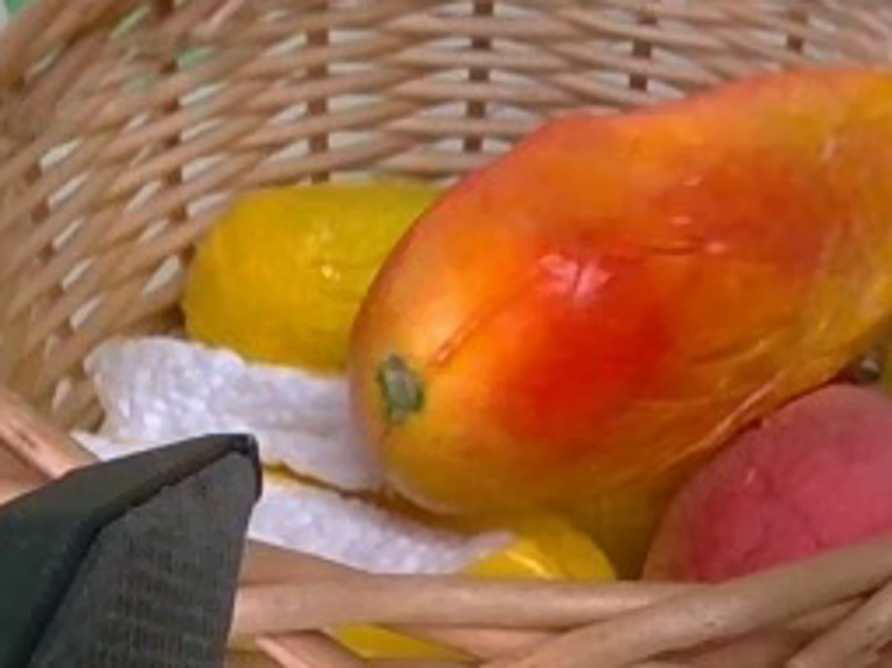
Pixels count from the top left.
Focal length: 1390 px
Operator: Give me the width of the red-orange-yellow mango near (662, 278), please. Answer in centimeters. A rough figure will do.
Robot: The red-orange-yellow mango near (662, 278): about 5 cm.
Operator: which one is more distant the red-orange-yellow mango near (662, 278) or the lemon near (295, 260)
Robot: the lemon
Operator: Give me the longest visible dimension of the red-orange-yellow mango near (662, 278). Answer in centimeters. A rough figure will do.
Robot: close to 10 cm
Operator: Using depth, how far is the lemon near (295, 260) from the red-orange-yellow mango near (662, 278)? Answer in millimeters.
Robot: I'd say 99 mm.
